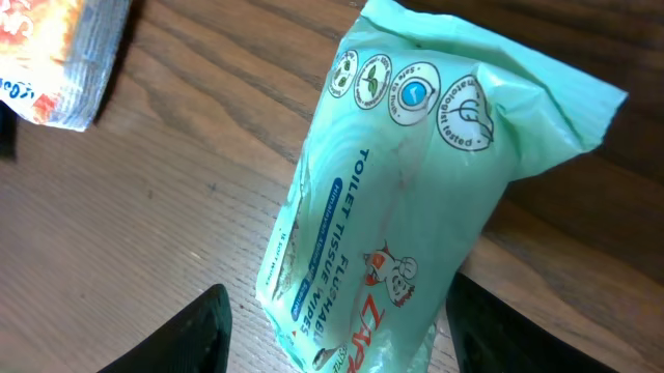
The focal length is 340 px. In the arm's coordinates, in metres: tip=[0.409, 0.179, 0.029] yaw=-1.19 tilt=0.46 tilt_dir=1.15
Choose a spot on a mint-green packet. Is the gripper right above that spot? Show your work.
Mint-green packet: at (454, 113)
Going straight down, the gripper lands at: (328, 308)
Gap right in the image ≈ 0.032 m
Gap up in the image ≈ 0.052 m
Image right, in the arm's axes = (cos(yaw), sin(yaw)) = (cos(-1.19), sin(-1.19)) = (0.372, -0.928)
Image up, in the arm's axes = (-sin(yaw), cos(yaw)) = (0.928, 0.372)
Move = gap right * image right + gap up * image up = 0.032 * (0.372, -0.928) + 0.052 * (0.928, 0.372) = (0.060, -0.010) m
Target = tip + move = (0.409, 0.179) + (0.060, -0.010) = (0.469, 0.169) m
Distance to move = sqrt(0.060^2 + (-0.010)^2) = 0.061 m
Lined up (within 0.02 m)? 0.061 >= 0.02, so no
